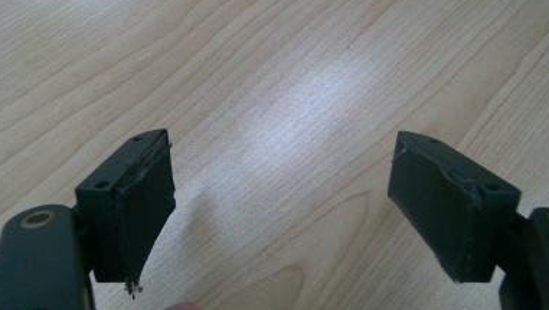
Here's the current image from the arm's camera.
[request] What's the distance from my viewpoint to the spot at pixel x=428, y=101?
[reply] about 14.7 cm
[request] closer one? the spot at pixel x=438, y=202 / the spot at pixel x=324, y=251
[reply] the spot at pixel x=438, y=202
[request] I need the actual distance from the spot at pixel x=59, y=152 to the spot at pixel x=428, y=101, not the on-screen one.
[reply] about 16.7 cm
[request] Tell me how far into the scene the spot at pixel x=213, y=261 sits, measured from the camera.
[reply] about 12.0 cm
